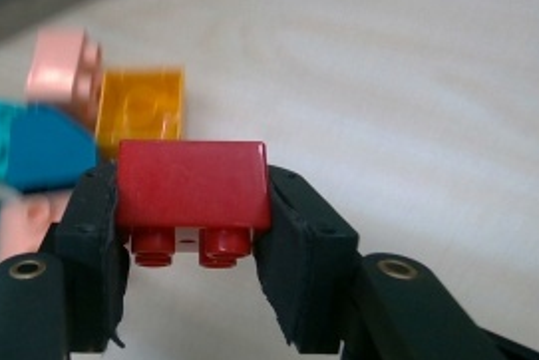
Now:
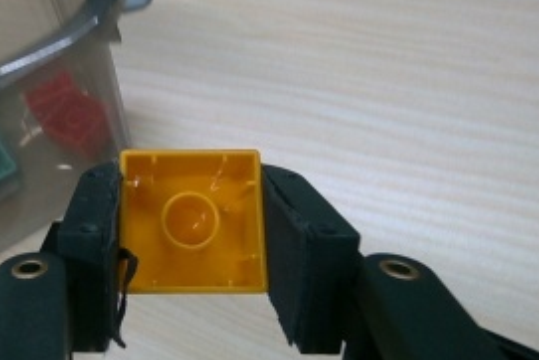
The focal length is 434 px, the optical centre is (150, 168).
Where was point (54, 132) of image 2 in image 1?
out of view
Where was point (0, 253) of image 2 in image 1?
[26, 37]
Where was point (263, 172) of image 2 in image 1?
on the gripper
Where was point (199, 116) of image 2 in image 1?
out of view
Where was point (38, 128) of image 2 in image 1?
out of view
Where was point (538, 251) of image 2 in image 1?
out of view
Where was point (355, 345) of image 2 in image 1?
on the gripper
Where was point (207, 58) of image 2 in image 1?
out of view
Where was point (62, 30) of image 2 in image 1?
out of view
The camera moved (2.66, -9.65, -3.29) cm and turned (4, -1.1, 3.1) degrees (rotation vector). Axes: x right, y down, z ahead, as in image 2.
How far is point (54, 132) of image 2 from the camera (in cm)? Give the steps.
Same point in image 1: out of view, so can't triangulate
Depth by eye ≈ 18.8 cm
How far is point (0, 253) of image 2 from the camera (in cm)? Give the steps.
Same point in image 1: (26, 37)
Lens distortion: small
Without the rotation = (26, 37) rotated by (-4, 1.1, -3.1) degrees = (31, 76)
Disparity in y = 76 - 253 = -177 px
Pixels from centre = 76 - 168 = -92 px
Depth = (focal length · move down - pixels from centre · move ahead) / disparity = (434 · (-9.65) - (-92) · (-3.29)) / (-177) = (-4188.1 - 302.68) / (-177) = -4490.78 / (-177) = 25.4 cm
